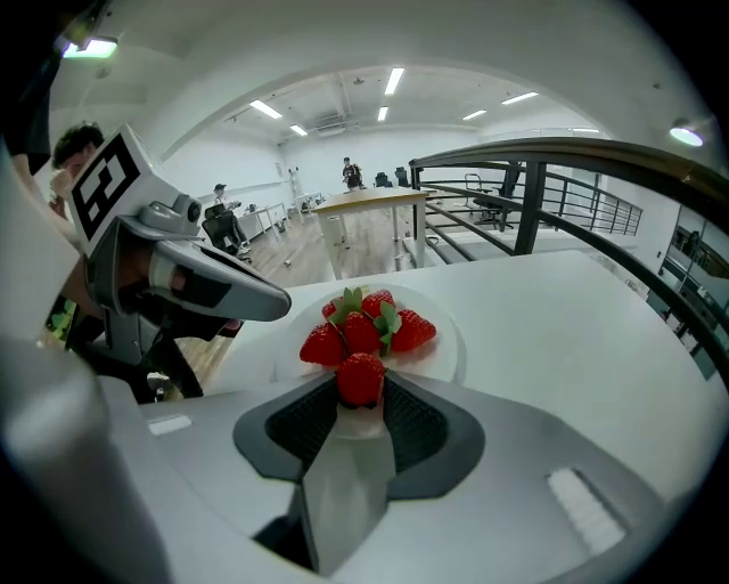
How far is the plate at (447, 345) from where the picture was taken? around 12.1 cm
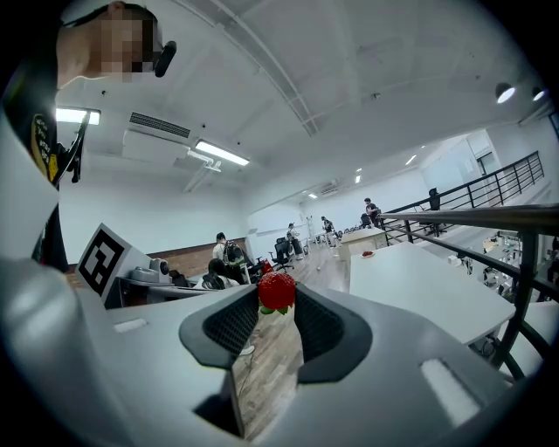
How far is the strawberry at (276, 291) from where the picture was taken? around 9.1 cm
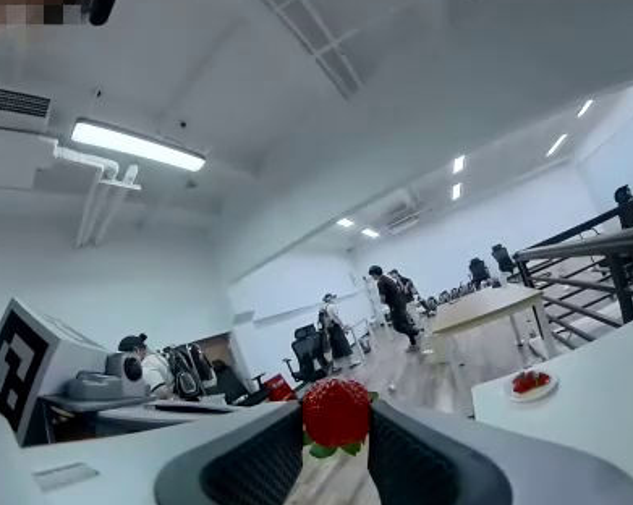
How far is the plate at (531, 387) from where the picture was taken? around 41.8 cm
